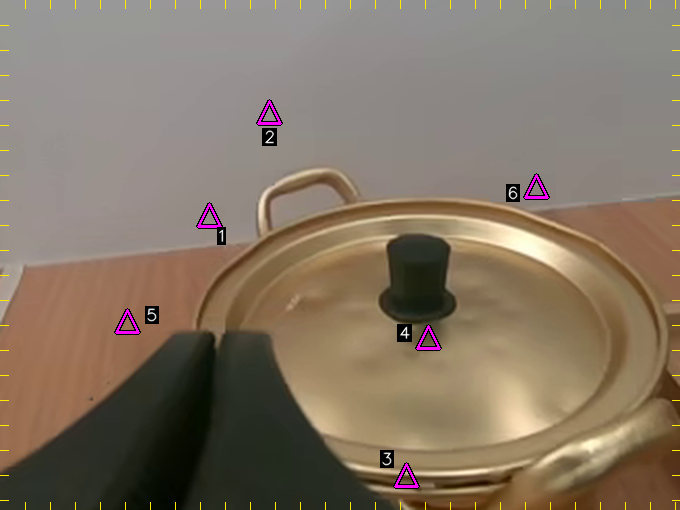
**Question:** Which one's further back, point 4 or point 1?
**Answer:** point 1

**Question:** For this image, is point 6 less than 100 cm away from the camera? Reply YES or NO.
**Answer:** YES

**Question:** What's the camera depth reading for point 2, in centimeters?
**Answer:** 46.7

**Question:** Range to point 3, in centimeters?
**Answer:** 23.1

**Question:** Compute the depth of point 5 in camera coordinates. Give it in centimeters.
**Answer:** 44.1

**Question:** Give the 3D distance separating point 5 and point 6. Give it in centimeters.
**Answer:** 26.4

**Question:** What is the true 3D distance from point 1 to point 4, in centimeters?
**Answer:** 24.7

